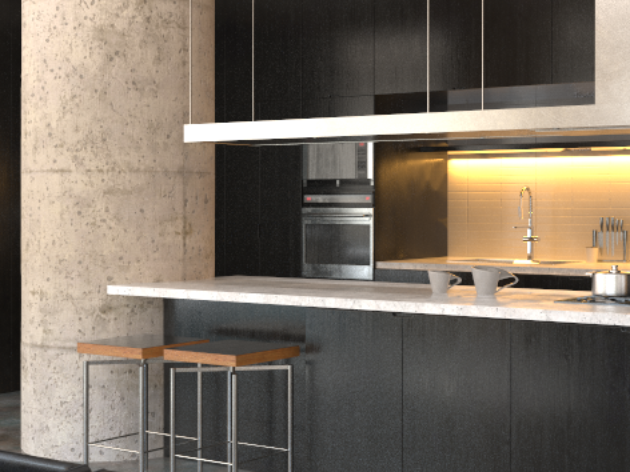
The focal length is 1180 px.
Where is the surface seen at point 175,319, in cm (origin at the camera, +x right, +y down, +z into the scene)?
(-75, 45, 651)

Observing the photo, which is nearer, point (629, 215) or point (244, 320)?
point (244, 320)

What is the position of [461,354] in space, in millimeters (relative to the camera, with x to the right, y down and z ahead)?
(619, 500, 4988)

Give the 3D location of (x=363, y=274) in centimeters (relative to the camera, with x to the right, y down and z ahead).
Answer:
(36, 28, 871)

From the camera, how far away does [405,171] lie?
895 cm

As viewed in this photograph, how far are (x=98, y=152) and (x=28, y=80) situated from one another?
24.4 inches

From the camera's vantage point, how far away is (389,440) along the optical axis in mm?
5229

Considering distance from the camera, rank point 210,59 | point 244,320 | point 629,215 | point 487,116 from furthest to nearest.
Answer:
point 629,215, point 210,59, point 244,320, point 487,116

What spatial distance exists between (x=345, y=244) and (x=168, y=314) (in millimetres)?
2519

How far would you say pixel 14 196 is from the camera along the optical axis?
29.2 ft

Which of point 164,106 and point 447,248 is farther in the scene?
point 447,248

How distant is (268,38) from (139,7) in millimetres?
2852

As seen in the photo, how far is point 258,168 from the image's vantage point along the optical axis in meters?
9.33

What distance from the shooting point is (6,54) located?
28.9ft

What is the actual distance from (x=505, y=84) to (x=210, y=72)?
2173 millimetres

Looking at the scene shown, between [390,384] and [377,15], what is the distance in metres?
4.05

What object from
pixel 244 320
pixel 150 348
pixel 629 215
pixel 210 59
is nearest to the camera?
pixel 150 348

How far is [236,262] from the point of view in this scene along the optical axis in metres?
9.49

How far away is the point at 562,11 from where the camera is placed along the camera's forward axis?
7647mm

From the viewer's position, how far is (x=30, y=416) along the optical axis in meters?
6.70

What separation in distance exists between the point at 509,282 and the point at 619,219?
1153 mm

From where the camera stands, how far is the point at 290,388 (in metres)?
5.71

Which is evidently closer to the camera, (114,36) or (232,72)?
(114,36)
